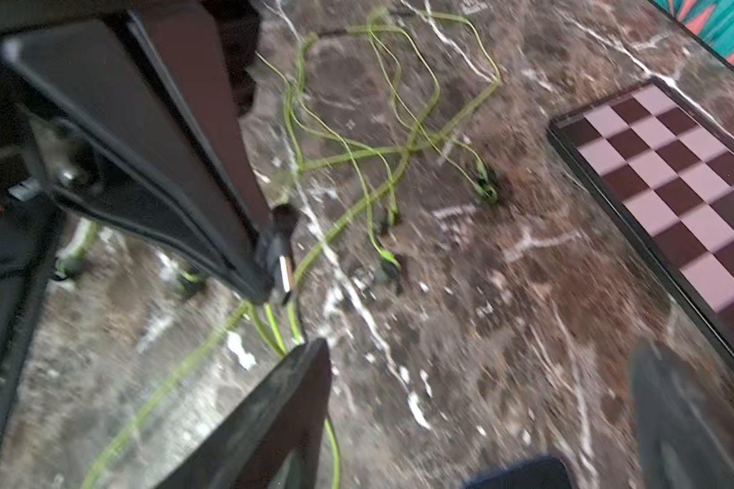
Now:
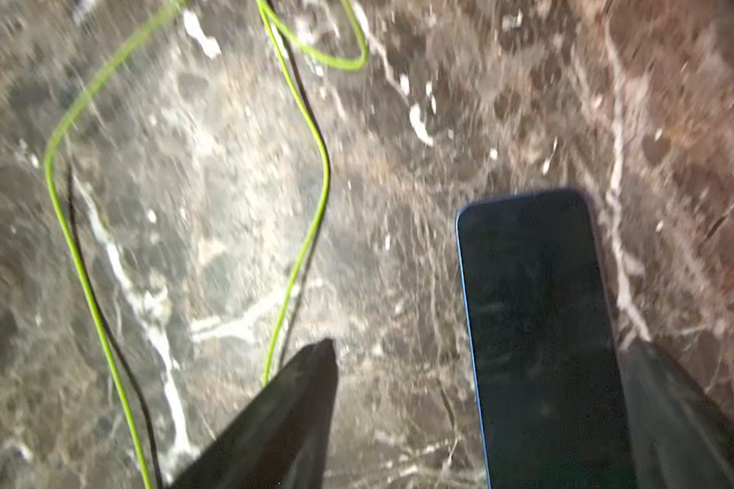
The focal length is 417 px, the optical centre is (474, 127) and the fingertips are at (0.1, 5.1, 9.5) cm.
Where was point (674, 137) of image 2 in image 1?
[625, 394]
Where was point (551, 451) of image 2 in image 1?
out of view
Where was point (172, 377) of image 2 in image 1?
out of view
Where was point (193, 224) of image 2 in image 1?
out of view
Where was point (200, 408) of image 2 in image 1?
out of view
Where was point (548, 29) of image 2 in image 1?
[512, 313]
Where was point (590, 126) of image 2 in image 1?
[557, 393]
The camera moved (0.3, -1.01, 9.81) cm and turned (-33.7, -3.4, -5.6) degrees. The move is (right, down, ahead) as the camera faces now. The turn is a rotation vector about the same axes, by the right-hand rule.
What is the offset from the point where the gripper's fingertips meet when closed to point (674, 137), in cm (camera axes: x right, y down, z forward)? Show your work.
In image 1: (625, 394)
Lens distortion: small, but non-square pixels can throw off triangulation
Depth ≈ 23.0 cm
Right of the camera = (x − centre x) × depth / focal length = (674 − 474) × 23.0 / 417 = 11.0 cm
Down from the camera = (y − centre y) × depth / focal length = (137 − 127) × 23.0 / 417 = 0.6 cm
From the fingertips = (right, down, depth) − fingertips = (11.0, 0.6, 23.0) − (0.1, 5.1, 9.5) = (10.9, -4.5, 13.5) cm
Is that point where the fingertips would close? no
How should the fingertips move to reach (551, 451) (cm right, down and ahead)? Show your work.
In image 1: out of view, so can't triangulate
Depth ≈ 20.2 cm
Right of the camera ≈ 3.7 cm
Down from the camera ≈ 14.6 cm
From the fingertips = (right, down, depth) − fingertips = (3.7, 14.6, 20.2) − (0.1, 5.1, 9.5) = (3.6, 9.5, 10.7) cm
Is that point where the fingertips would close? no
